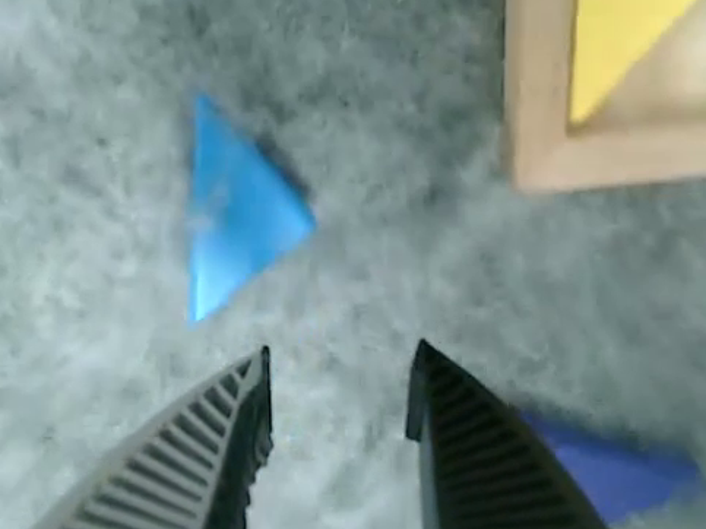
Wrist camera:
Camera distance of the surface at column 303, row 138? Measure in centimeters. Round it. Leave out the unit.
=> 13
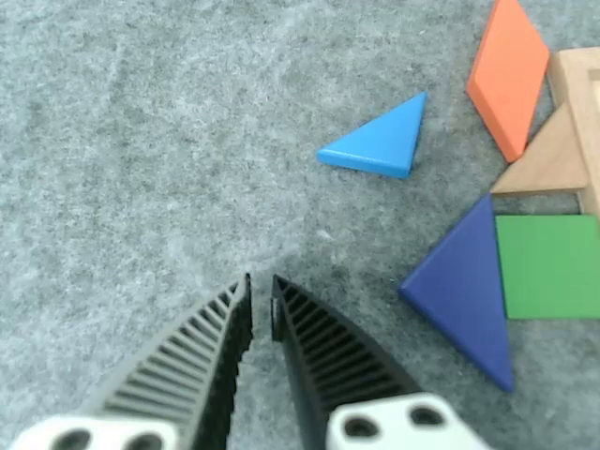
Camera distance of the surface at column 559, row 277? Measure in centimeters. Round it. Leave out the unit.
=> 14
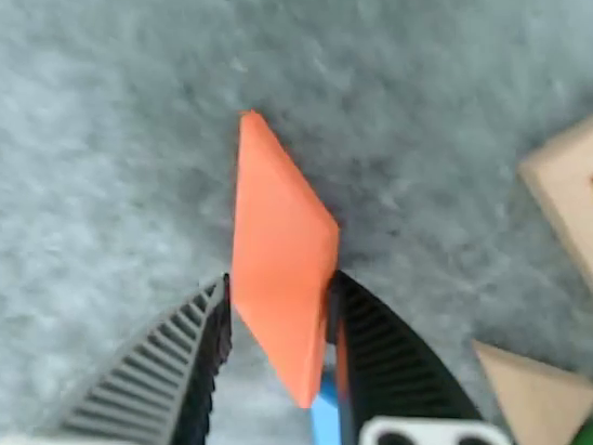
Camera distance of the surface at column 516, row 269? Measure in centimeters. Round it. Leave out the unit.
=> 13
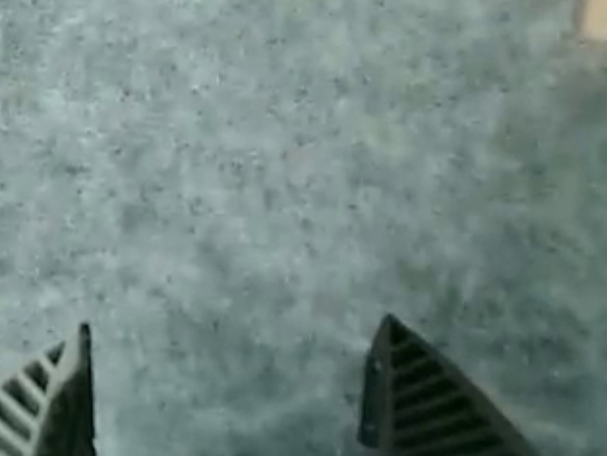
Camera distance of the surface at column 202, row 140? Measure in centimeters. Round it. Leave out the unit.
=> 16
